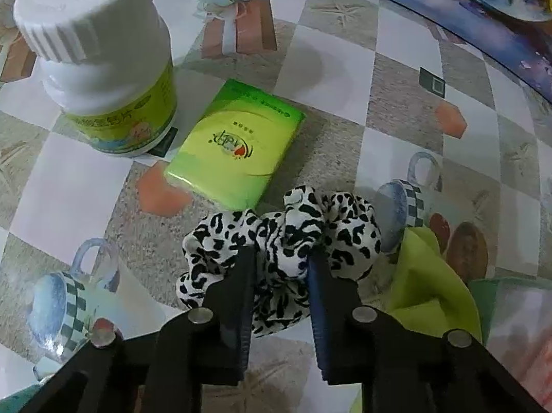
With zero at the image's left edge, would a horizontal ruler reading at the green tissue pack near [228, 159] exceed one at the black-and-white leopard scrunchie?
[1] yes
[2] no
2
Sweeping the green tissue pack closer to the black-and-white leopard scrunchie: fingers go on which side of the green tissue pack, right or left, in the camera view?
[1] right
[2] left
2
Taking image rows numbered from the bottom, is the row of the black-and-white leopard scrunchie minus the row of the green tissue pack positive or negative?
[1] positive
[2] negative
2
